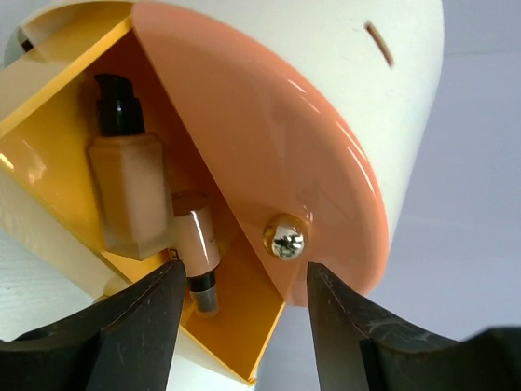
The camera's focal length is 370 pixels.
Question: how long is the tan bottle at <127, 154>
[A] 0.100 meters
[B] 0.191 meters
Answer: A

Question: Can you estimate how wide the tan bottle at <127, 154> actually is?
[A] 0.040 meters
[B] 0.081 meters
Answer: A

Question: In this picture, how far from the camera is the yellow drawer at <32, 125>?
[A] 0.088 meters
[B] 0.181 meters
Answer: B

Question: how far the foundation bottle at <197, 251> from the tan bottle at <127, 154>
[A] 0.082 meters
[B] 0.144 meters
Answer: A

